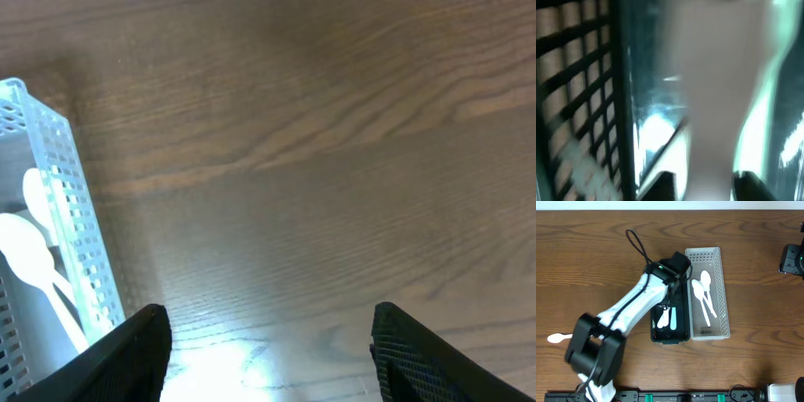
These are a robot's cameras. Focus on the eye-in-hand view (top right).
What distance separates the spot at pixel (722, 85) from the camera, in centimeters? Approx. 14.4 centimeters.
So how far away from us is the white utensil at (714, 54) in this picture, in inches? Approx. 5.5 inches.
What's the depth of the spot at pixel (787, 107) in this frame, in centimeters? Approx. 15.6 centimeters.
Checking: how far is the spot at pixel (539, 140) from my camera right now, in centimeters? Approx. 9.2 centimeters.
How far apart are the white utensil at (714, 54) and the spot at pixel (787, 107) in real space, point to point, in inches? Approx. 1.9 inches.
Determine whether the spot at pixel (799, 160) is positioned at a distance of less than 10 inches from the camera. Yes.
